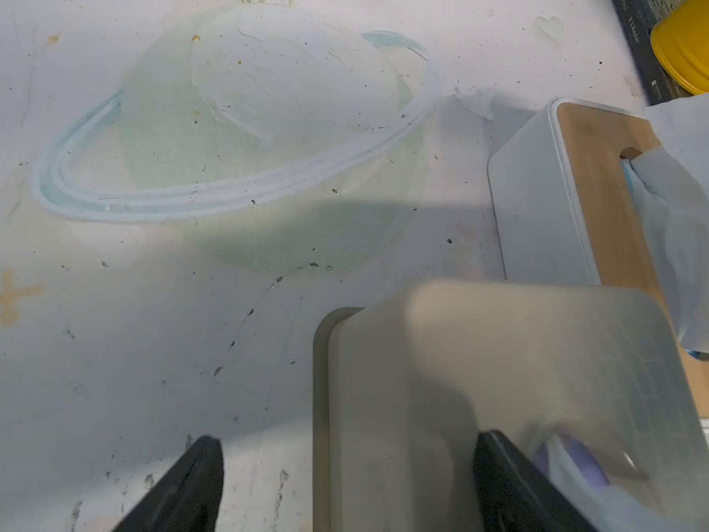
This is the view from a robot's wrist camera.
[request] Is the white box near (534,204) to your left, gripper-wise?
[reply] Nope
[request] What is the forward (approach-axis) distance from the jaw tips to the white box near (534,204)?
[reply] 0.139 meters more.
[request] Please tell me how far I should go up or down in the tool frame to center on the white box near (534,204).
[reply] It's 0.007 meters up.
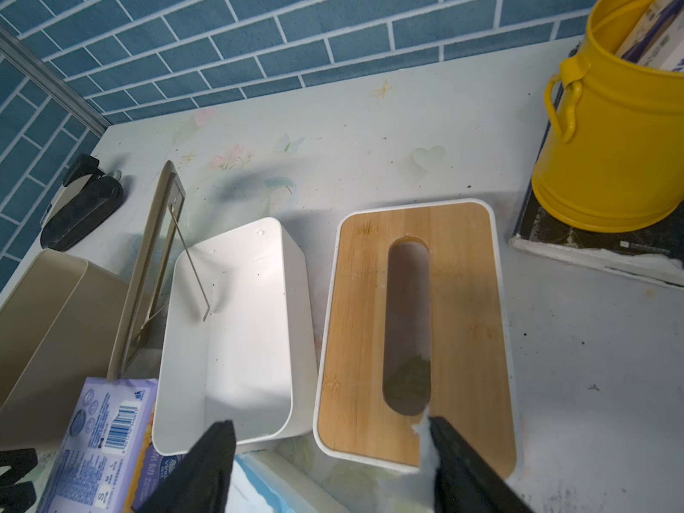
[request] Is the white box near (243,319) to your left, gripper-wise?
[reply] Yep
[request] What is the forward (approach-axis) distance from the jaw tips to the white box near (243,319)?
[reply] 0.195 meters more.
